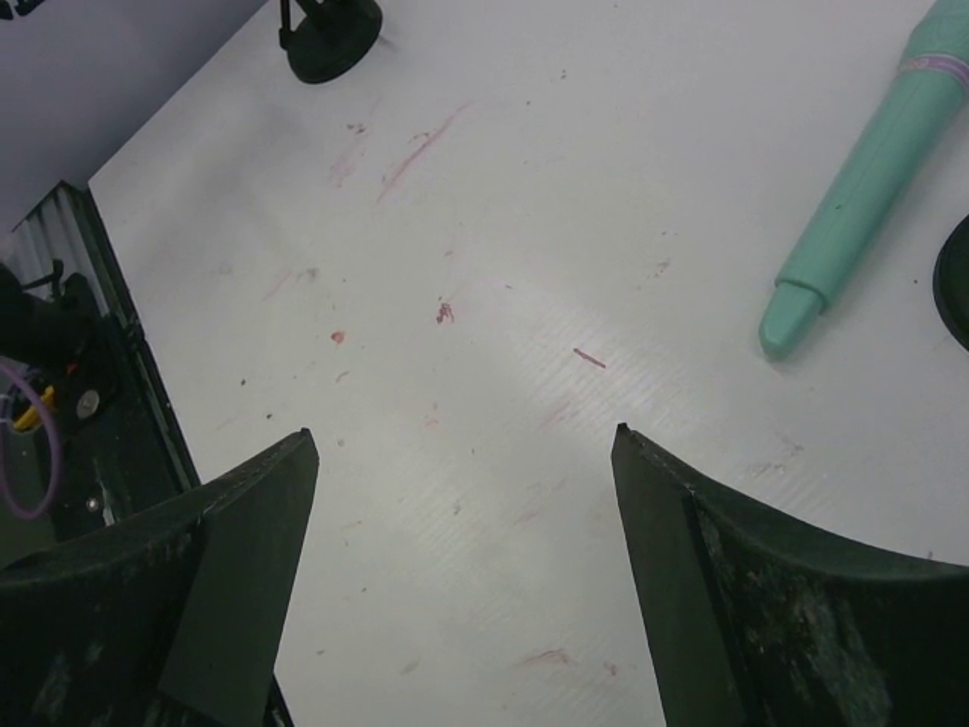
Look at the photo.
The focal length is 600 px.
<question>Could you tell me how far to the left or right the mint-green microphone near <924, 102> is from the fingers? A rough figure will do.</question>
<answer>23 centimeters right</answer>
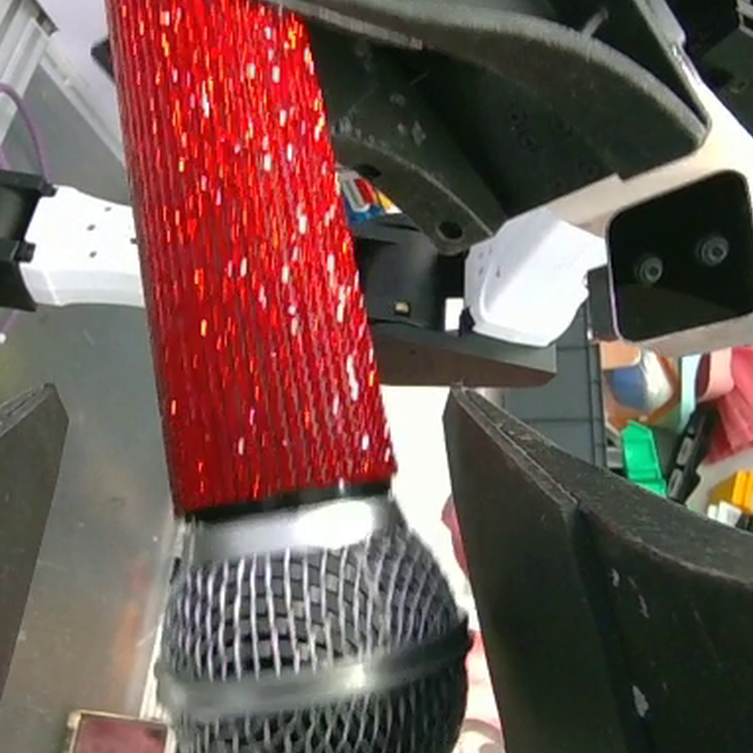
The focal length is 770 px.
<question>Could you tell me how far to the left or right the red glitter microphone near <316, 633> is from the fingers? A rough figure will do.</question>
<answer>1 centimeter right</answer>
